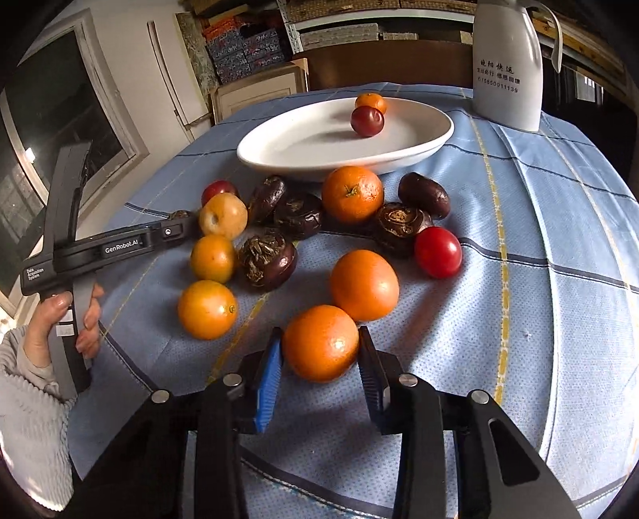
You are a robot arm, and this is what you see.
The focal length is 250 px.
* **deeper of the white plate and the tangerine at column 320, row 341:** white plate
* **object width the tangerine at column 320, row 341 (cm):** 3.6
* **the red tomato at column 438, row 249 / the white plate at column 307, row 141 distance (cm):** 25.2
